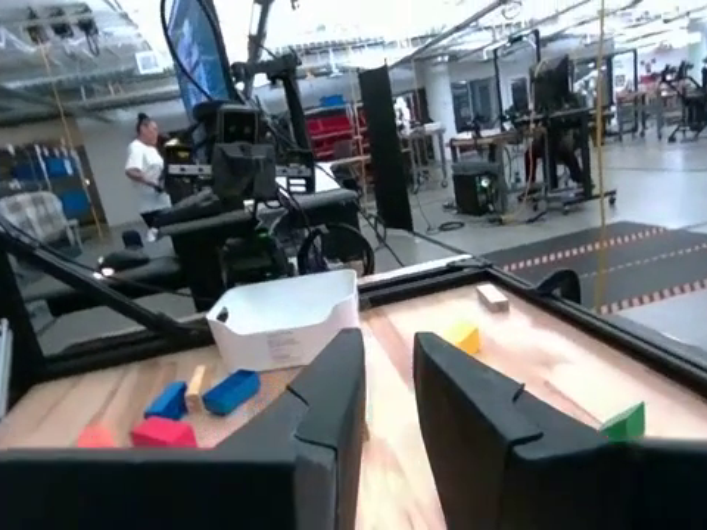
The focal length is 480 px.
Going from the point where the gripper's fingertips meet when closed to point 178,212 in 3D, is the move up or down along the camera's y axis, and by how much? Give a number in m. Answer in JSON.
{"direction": "up", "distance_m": 0.134}

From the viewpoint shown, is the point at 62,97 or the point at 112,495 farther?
the point at 62,97

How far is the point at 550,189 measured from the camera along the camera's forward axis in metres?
4.868

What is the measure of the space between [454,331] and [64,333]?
0.754 metres

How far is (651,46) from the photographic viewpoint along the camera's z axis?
17.587 ft

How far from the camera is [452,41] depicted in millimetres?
5260

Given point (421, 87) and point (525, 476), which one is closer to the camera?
point (525, 476)

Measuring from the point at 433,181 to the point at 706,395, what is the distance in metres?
5.513

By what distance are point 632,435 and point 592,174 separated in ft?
17.264

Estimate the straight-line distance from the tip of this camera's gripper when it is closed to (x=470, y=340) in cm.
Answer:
46.7

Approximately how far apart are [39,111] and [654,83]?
6539 mm

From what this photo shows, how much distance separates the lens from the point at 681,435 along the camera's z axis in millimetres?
377

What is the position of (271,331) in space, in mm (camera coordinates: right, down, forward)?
(-99, 82, 578)

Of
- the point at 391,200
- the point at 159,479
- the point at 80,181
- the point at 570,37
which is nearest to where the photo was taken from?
the point at 159,479

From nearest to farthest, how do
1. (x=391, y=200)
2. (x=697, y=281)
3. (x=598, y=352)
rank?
(x=598, y=352), (x=697, y=281), (x=391, y=200)

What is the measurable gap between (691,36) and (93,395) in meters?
6.736

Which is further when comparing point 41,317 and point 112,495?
point 41,317

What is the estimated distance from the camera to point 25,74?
14.391 feet

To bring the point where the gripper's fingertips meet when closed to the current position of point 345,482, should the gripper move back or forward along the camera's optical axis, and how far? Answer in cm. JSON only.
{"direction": "back", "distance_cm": 4.0}

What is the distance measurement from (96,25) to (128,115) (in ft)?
2.746

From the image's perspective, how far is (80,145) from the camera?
4601 millimetres

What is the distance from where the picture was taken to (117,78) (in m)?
4.606

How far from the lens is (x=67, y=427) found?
21.76 inches

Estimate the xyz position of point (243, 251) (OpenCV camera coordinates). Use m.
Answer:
(-0.165, -0.021, 0.717)

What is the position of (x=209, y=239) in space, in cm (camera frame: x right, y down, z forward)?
(-31.7, -5.7, 104.7)

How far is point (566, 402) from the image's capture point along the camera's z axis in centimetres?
44.4

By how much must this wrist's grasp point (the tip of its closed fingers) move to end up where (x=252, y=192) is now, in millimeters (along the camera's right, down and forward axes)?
(-125, -103, 438)
